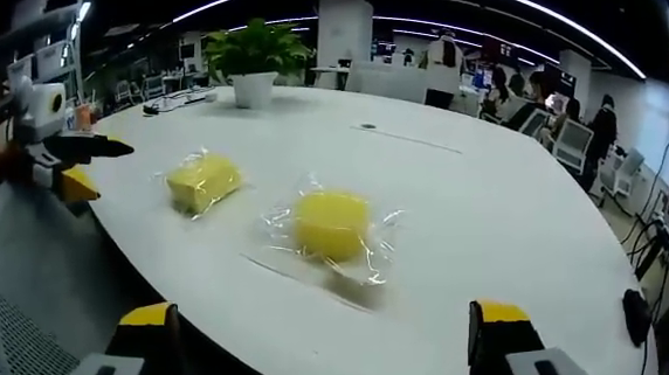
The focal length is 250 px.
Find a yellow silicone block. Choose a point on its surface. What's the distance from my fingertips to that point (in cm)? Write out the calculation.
Where the fingertips would meet: pixel (345, 299), depth: about 12.8 cm
Yellow silicone block: pixel (331, 220), depth: about 23.3 cm
Ahead = object depth - fingertip depth = 23.3 - 12.8 = 10.5 cm
Right of the fingertips: about -0.5 cm
Down from the fingertips: about -3.5 cm
Straight-line distance = sqrt(ahead^2 + right^2 + down^2) = sqrt(10.5^2 + (-0.5)^2 + (-3.5)^2) = 11.1 cm
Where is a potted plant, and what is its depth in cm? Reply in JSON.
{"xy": [250, 55], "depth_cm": 67.7}
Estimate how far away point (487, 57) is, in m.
2.231
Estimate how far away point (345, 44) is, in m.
4.540
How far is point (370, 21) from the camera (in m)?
4.498
